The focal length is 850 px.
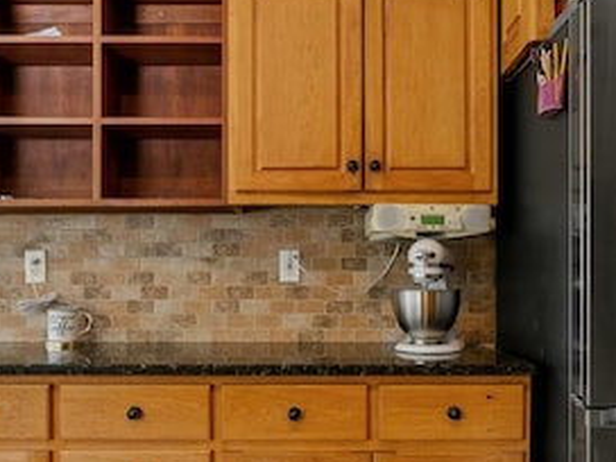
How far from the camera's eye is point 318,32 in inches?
106

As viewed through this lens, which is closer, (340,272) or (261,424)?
(261,424)

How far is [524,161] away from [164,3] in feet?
4.43

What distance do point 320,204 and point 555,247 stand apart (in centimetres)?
79

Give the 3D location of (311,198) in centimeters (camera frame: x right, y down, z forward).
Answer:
(1, -10, 266)

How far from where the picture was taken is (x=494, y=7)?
270 cm

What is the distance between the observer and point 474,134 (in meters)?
2.66

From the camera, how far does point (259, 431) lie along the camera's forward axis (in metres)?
2.23

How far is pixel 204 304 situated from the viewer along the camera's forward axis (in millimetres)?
2957

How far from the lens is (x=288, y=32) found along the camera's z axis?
2.68m

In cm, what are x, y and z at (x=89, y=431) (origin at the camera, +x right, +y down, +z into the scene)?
(-59, 54, 224)

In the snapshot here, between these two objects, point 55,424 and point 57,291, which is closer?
point 55,424

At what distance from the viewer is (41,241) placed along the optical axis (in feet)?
9.81

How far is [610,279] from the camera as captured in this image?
1.96 metres

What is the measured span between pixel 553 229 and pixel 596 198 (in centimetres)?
25

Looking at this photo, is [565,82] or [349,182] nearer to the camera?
[565,82]

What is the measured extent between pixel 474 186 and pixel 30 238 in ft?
5.02

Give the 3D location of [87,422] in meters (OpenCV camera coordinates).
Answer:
(-0.59, 0.51, 2.24)

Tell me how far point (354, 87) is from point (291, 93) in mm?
195

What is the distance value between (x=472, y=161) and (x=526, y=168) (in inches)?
7.5

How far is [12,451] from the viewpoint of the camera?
223cm
